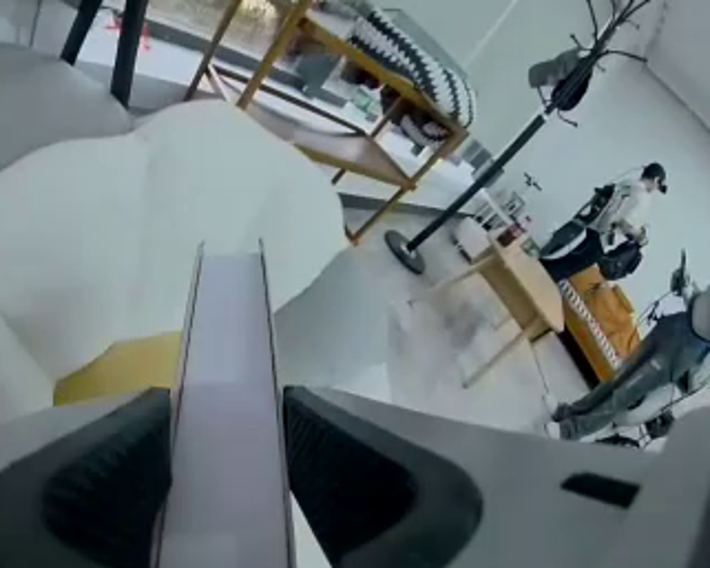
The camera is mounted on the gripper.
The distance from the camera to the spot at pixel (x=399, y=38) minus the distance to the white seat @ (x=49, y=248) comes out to 38 centimetres.
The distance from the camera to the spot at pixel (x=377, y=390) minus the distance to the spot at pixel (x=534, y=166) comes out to -290 centimetres.
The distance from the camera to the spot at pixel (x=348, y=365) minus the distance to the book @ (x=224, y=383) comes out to 57 centimetres.
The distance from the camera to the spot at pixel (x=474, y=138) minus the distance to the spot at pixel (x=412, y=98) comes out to 193 centimetres.
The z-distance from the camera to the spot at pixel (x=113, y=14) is 52 centimetres.
